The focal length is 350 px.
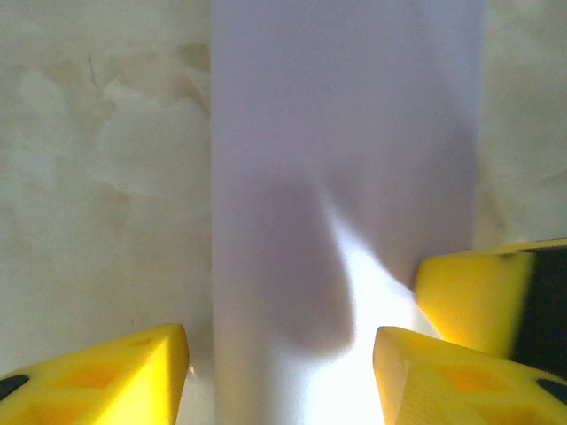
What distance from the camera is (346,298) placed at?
112 millimetres

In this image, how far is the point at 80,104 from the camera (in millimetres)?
97

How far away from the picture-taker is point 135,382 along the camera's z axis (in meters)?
0.06

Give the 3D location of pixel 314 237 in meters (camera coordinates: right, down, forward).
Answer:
(0.011, 0.007, 0.109)

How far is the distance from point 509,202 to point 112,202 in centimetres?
12.7

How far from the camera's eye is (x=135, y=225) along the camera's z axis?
10.2cm

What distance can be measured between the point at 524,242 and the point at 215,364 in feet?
0.37

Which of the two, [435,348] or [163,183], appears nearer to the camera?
[435,348]

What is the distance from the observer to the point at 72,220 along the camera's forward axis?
99 mm

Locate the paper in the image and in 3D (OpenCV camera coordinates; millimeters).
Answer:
[345,159], at (21, -17, 108)

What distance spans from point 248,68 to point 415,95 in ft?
0.17

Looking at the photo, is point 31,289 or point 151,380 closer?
point 151,380

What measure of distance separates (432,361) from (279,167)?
0.06m

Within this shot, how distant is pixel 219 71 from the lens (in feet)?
0.33

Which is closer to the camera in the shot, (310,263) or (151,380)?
(151,380)

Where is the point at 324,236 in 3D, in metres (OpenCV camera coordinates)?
(0.015, 0.007, 0.109)

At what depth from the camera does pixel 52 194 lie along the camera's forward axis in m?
0.10

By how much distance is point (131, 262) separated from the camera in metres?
0.10
